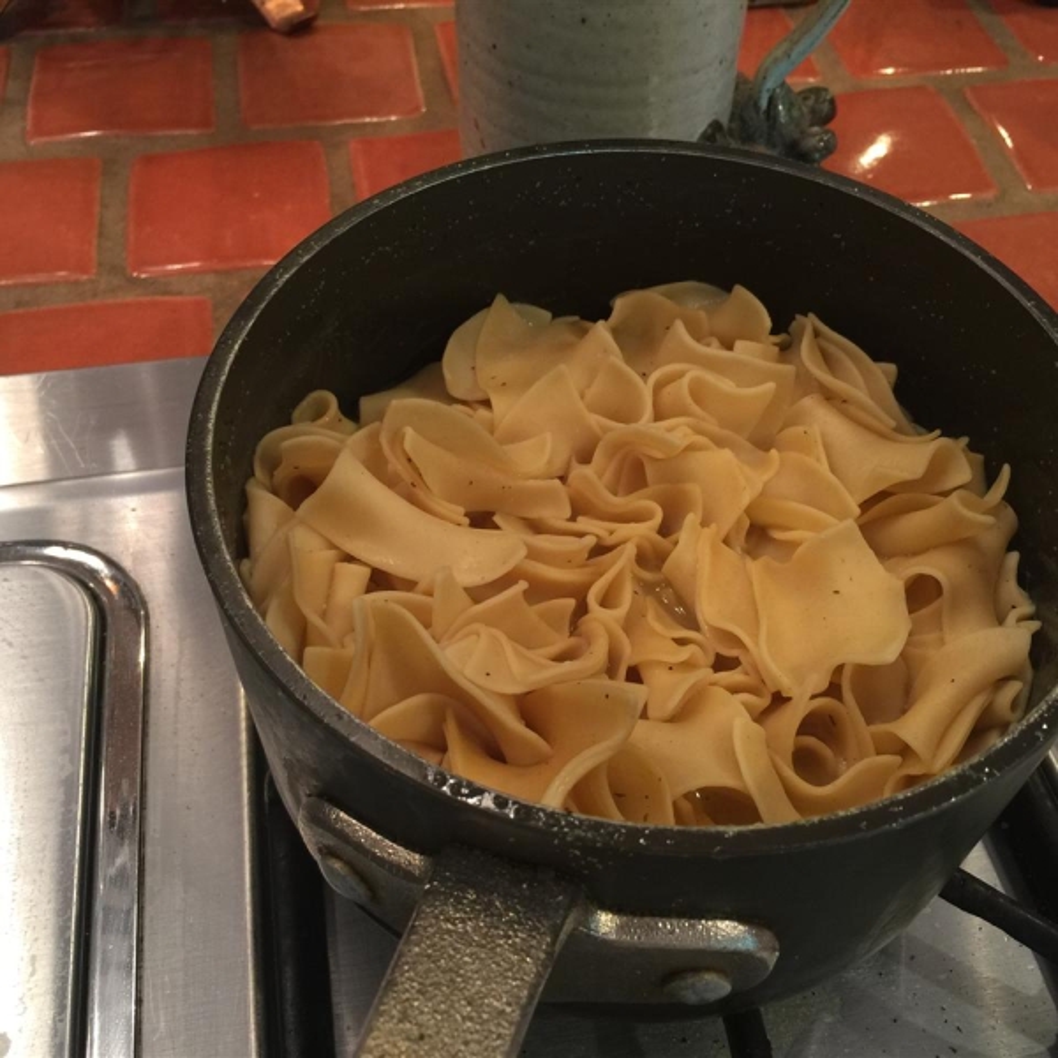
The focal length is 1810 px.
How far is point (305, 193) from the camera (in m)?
0.676
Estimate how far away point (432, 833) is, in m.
0.367
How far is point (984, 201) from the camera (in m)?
0.684
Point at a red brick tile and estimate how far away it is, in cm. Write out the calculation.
Location: (224, 207)
Edges: (129, 228), (327, 182)
Span in pixels = √((327 − 129)² + (228 − 182)²) = 203 px
Physical span ≈ 7.5 cm
Depth = focal length × physical span ÷ span in pixels = 1810 × 7.5 ÷ 203 = 66.9 cm
